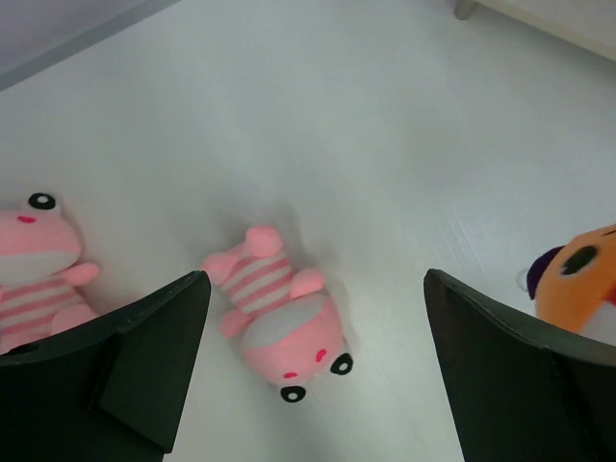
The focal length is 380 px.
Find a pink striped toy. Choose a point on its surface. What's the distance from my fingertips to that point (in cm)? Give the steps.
Where the fingertips would meet: pixel (315, 280), depth ≈ 14.9 cm
Pink striped toy: pixel (292, 341), depth ≈ 39.3 cm
Ahead = object depth − fingertip depth = 39.3 − 14.9 = 24.4 cm
Right of the fingertips ≈ -2.3 cm
Down from the fingertips ≈ 9.5 cm
Distance = √(ahead² + right² + down²) = √(24.4² + (-2.3)² + 9.5²) = 26.3 cm
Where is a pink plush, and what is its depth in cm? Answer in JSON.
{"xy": [41, 305], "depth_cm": 42.2}
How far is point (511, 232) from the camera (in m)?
0.470
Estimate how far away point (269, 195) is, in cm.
48.2
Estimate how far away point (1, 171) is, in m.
0.493
